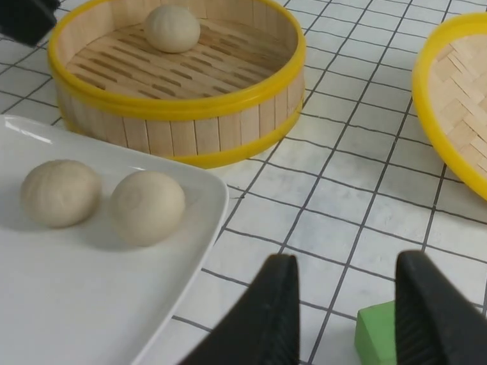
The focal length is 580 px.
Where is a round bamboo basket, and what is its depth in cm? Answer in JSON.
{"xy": [183, 109], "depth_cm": 44.0}
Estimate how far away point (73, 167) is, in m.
0.408
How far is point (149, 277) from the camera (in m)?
0.383
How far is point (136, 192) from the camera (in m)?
0.385
